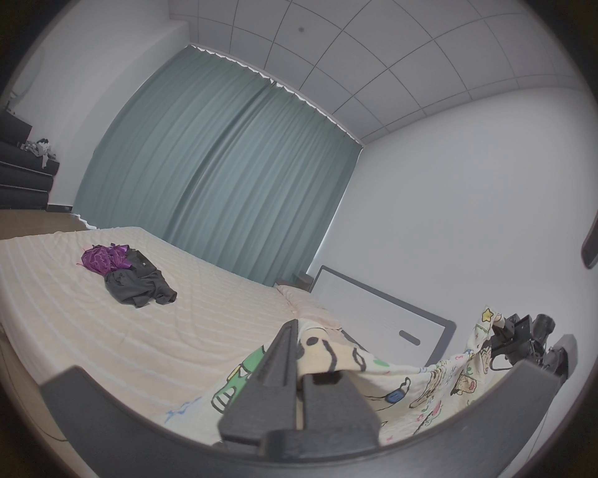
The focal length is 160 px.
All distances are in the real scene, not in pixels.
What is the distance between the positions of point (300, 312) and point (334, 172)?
6.235 ft

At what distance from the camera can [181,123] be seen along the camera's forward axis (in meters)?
1.38

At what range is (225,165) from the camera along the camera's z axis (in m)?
1.66

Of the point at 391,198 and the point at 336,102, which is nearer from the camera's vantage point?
the point at 391,198

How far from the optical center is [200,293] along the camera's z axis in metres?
0.81

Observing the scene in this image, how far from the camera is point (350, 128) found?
2140 mm

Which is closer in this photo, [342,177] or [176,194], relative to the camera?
[176,194]

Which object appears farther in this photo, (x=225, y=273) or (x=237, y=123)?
(x=237, y=123)

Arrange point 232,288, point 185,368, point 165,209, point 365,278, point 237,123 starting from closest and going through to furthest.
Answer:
point 185,368 < point 232,288 < point 365,278 < point 165,209 < point 237,123

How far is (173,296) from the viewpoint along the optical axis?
595mm

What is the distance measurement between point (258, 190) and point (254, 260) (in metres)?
0.82

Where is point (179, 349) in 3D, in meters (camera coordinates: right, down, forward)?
(-0.381, 0.355, 0.378)

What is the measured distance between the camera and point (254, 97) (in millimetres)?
1663

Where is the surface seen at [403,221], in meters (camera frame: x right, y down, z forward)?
(0.877, -0.150, 1.203)

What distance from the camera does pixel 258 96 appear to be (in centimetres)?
167.7

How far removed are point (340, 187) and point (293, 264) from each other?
4.241ft

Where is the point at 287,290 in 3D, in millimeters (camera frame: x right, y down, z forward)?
(-112, 509, 1551)

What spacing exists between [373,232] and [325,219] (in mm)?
865

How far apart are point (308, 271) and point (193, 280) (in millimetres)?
1510

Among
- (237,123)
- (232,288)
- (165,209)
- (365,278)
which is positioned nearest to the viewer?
(232,288)

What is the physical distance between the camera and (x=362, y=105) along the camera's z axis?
1639mm

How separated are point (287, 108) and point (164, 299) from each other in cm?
247.0

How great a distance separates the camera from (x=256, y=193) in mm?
1826
